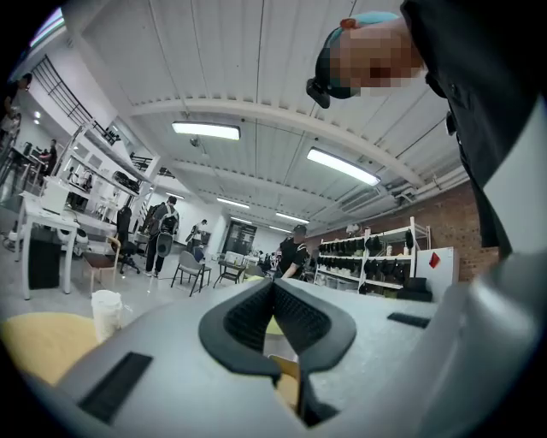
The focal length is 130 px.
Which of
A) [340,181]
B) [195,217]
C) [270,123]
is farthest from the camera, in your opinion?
[195,217]

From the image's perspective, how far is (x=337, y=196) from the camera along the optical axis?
10.444 feet

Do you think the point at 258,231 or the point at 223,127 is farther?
the point at 258,231

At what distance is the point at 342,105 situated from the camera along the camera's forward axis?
3.787 feet

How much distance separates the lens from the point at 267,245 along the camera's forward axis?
485.9 cm

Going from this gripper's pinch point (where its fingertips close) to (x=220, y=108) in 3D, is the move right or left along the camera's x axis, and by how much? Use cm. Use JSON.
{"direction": "left", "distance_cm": 67.7}

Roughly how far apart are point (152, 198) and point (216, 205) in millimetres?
3070

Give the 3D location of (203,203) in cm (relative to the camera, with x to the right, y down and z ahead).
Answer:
(-253.0, -51.7, 448.0)

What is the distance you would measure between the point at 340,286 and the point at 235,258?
2.57m

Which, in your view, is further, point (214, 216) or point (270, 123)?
point (214, 216)

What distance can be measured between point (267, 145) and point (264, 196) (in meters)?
2.09

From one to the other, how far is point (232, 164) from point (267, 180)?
966 mm

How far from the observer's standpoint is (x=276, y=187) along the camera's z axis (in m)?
3.36

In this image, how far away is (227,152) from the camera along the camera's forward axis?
2.52 meters

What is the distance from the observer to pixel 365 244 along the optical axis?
7.170 feet

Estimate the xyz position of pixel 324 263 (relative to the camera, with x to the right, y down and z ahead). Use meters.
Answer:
(1.586, 1.393, 3.628)

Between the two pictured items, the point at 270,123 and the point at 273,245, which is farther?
the point at 273,245

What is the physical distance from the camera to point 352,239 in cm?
264.2

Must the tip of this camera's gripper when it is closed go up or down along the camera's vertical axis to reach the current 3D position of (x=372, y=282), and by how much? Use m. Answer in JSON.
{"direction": "down", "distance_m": 1.103}

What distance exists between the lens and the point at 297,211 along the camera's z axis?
4.65 metres

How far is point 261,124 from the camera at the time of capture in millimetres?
1690

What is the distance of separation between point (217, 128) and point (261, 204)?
10.771ft

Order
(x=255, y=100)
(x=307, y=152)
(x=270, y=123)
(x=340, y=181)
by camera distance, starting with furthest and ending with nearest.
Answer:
(x=340, y=181)
(x=307, y=152)
(x=270, y=123)
(x=255, y=100)

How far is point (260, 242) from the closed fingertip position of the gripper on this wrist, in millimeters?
4846

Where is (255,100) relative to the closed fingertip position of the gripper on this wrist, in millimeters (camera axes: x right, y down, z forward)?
(-215, -1576, 1234)

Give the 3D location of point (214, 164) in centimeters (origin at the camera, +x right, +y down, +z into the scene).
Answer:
(-149.9, -136.3, 306.7)

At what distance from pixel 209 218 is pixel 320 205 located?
382.1cm
